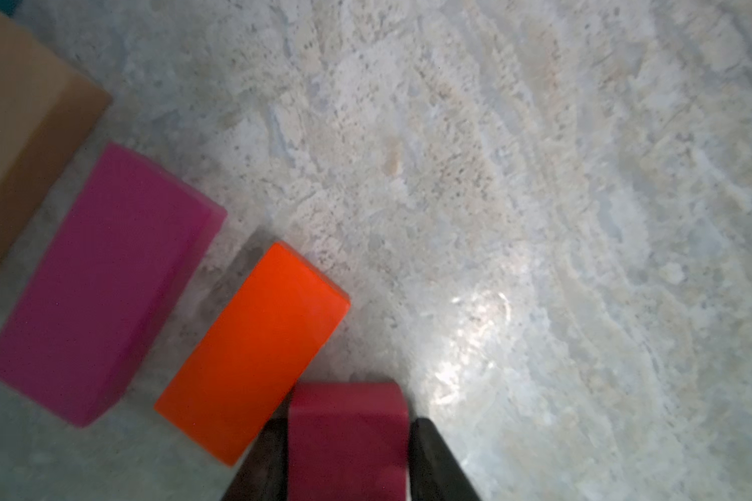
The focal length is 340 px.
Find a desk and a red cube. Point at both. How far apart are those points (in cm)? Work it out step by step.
Desk: pixel (601, 196), depth ≈ 9.7 cm
Red cube: pixel (348, 453), depth ≈ 8.2 cm
Difference in the image plane ≈ 9.5 cm
Depth difference = 9.7 - 8.2 = 1.5 cm
Straight-line distance = √(difference in the image plane² + depth difference²) = √(9.5² + 1.5²) = 9.6 cm
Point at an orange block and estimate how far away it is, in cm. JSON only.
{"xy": [254, 348], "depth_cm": 8.2}
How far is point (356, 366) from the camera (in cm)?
9.6
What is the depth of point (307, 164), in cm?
9.3
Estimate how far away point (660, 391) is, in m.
0.101
